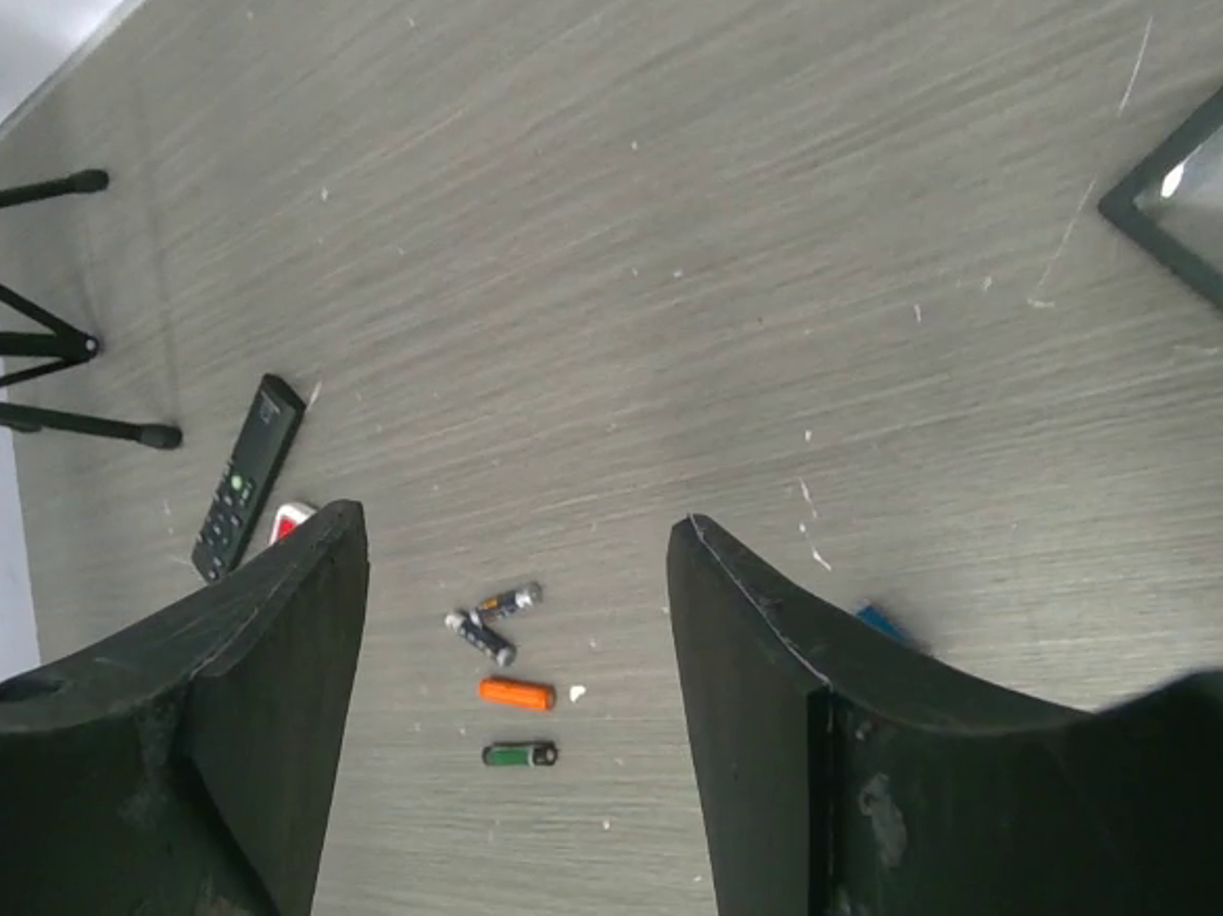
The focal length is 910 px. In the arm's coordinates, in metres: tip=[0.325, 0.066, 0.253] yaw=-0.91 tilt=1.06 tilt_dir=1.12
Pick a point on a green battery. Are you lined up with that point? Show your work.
Green battery: at (508, 754)
Spot straight below the gripper: (931, 471)
Offset right in the picture ≈ -0.202 m
Offset up in the picture ≈ -0.148 m
Picture right, in the arm's axes = (cos(yaw), sin(yaw)) = (cos(-0.91), sin(-0.91)) = (0.614, -0.790)
Picture up, in the arm's axes = (-sin(yaw), cos(yaw)) = (0.790, 0.614)
Move = offset right · picture right + offset up · picture up = -0.202 · (0.614, -0.790) + (-0.148) · (0.790, 0.614) = (-0.241, 0.069) m
New position = tip + move = (0.325, 0.066) + (-0.241, 0.069) = (0.084, 0.135) m
Length of the move = √((-0.241)² + 0.069²) = 0.251 m
Lined up (within 0.02 m)? 0.251 ≥ 0.02, so no
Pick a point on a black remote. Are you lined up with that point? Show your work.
Black remote: at (274, 414)
Spot straight below the gripper: (931, 471)
Offset right in the picture ≈ -0.378 m
Offset up in the picture ≈ 0.025 m
Picture right, in the arm's axes = (cos(yaw), sin(yaw)) = (cos(-0.91), sin(-0.91)) = (0.614, -0.790)
Picture up, in the arm's axes = (-sin(yaw), cos(yaw)) = (0.790, 0.614)
Move = offset right · picture right + offset up · picture up = -0.378 · (0.614, -0.790) + 0.025 · (0.790, 0.614) = (-0.212, 0.314) m
New position = tip + move = (0.325, 0.066) + (-0.212, 0.314) = (0.113, 0.380) m
Length of the move = √((-0.212)² + 0.314²) = 0.379 m
Lined up (within 0.02 m)? 0.379 ≥ 0.02, so no
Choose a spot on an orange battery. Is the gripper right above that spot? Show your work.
Orange battery: at (508, 691)
Spot straight below the gripper: (931, 471)
Offset right in the picture ≈ -0.201 m
Offset up in the picture ≈ -0.116 m
Picture right, in the arm's axes = (cos(yaw), sin(yaw)) = (cos(-0.91), sin(-0.91)) = (0.614, -0.790)
Picture up, in the arm's axes = (-sin(yaw), cos(yaw)) = (0.790, 0.614)
Move = offset right · picture right + offset up · picture up = -0.201 · (0.614, -0.790) + (-0.116) · (0.790, 0.614) = (-0.215, 0.088) m
New position = tip + move = (0.325, 0.066) + (-0.215, 0.088) = (0.110, 0.154) m
Length of the move = √((-0.215)² + 0.088²) = 0.232 m
Lined up (within 0.02 m)? 0.232 ≥ 0.02, so no
